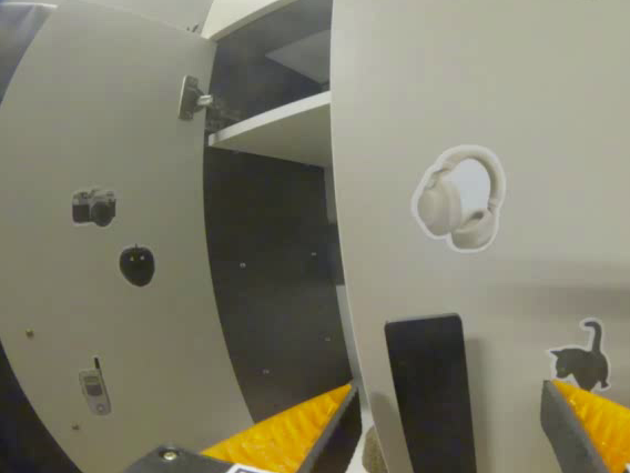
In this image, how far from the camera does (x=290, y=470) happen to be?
86 millimetres

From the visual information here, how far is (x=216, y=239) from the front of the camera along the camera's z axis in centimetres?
41.8

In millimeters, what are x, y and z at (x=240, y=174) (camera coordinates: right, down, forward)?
(-103, -89, 462)

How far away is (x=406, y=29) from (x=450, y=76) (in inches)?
1.78

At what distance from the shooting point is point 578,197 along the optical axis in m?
0.138

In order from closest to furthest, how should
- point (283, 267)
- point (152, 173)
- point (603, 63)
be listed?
point (603, 63)
point (152, 173)
point (283, 267)

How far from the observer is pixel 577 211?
0.139 meters

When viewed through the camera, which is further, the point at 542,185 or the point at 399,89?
the point at 399,89

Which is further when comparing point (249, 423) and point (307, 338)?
point (307, 338)

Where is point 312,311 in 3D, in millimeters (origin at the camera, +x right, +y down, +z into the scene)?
(-8, 132, 553)

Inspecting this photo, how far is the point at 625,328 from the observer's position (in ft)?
0.418

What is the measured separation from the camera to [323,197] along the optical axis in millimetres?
610

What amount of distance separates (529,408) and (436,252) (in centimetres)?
11.1

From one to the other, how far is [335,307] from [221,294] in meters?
0.250

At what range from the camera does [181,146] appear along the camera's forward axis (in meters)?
0.377

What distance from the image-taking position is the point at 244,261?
455 millimetres

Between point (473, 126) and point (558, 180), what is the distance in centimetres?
5.4

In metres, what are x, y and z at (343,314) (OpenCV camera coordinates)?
(0.045, 0.156, 0.616)

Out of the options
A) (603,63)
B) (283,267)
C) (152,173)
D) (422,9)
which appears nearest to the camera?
(603,63)

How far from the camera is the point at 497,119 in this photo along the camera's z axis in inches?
5.97

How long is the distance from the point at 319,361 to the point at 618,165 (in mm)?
521

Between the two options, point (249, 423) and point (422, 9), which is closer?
point (422, 9)

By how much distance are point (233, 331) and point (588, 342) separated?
14.84 inches
